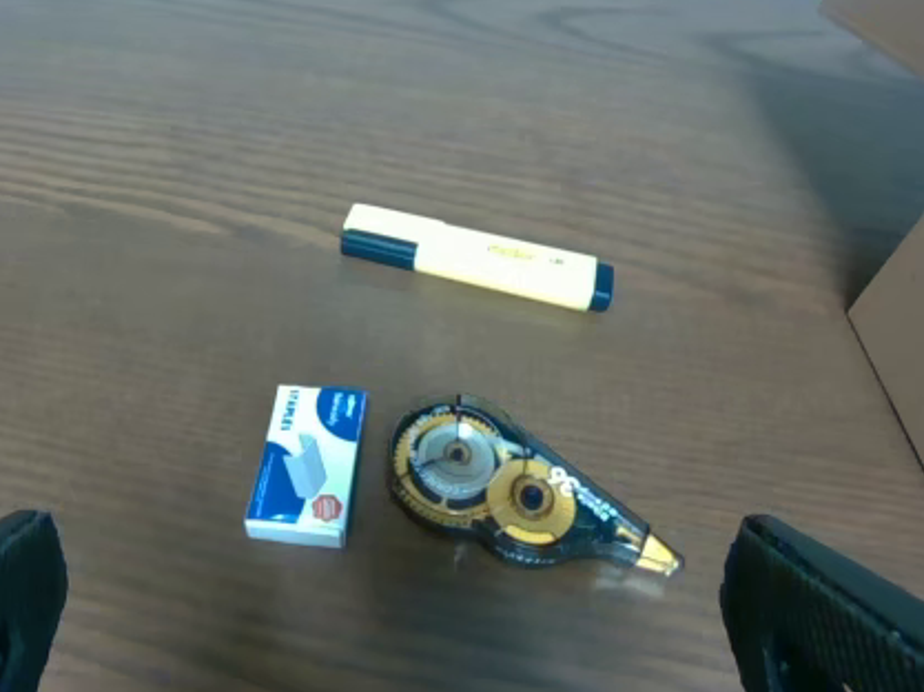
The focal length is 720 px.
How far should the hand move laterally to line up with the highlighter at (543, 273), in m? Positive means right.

0.066

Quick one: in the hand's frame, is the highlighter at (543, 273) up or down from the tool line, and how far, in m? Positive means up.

-0.051

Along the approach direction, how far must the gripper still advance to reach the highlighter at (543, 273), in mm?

205

